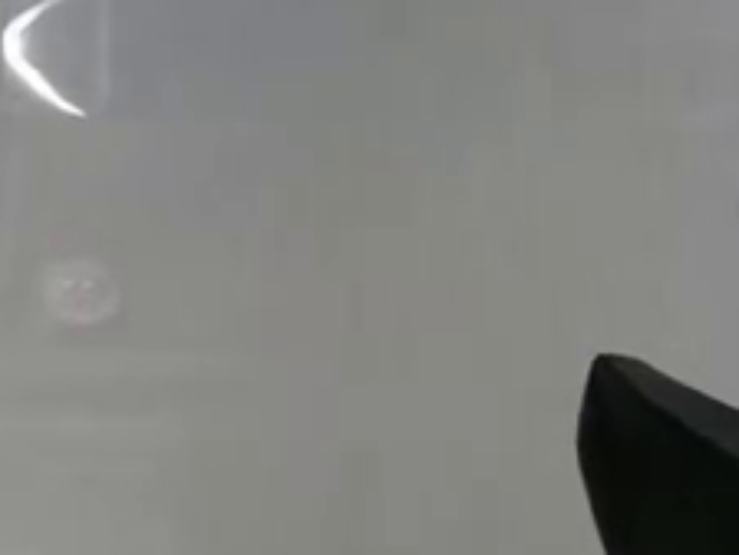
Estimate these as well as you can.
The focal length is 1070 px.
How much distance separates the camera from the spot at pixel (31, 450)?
9.1 inches

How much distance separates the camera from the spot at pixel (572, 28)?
12.6 inches

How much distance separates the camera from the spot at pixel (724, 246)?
11.6 inches

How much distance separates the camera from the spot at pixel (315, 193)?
10.9 inches

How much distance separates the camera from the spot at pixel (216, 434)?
9.5 inches

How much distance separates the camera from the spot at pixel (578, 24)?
12.6 inches

